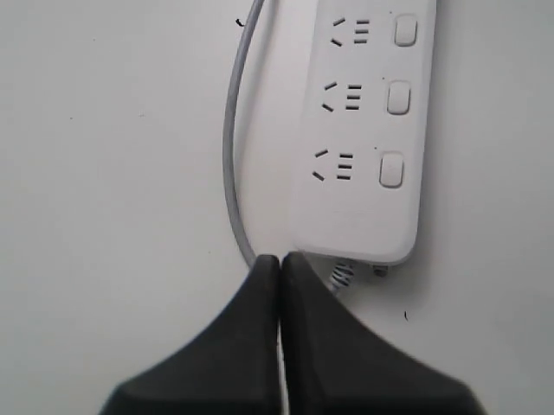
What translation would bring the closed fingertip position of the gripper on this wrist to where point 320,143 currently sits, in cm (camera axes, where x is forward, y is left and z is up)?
(12.3, -2.4, 5.8)

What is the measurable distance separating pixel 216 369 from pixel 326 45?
0.225m

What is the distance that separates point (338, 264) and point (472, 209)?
0.267 ft

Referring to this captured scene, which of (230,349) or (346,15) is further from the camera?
(346,15)

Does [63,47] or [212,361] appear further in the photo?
[63,47]

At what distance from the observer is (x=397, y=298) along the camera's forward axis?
0.240 metres

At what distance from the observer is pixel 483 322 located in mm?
227

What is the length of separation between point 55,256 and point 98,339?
7.0cm

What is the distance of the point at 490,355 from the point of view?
0.223 metres

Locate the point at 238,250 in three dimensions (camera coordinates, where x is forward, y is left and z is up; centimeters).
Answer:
(27.2, 2.4, -4.0)

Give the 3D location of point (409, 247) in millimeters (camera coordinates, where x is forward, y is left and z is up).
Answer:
(217, -68, -30)

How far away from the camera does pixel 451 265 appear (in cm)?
23.7

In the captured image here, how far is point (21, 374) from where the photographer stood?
29.4 cm

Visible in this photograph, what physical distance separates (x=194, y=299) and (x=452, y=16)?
24.1cm

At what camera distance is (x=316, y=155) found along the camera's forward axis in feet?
0.794

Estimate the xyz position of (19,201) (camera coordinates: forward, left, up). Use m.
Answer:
(0.329, 0.196, -0.010)

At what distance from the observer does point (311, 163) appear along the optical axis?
0.241 meters

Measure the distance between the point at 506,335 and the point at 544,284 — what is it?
33mm

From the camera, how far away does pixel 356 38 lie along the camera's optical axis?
250 mm

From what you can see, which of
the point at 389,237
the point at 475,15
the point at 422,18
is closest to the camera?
the point at 389,237

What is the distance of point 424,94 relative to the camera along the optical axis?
0.234m

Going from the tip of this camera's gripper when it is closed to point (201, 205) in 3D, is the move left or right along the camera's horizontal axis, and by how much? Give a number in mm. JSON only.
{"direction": "left", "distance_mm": 52}

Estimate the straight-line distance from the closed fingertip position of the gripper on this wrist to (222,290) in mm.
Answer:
157

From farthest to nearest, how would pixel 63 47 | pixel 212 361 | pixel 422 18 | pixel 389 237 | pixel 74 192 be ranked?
pixel 63 47 > pixel 74 192 > pixel 422 18 > pixel 389 237 > pixel 212 361

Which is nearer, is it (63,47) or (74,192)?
(74,192)

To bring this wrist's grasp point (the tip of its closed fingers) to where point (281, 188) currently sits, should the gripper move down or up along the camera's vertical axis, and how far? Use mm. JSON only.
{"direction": "up", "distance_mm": 31}

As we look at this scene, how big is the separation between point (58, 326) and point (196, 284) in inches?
4.15
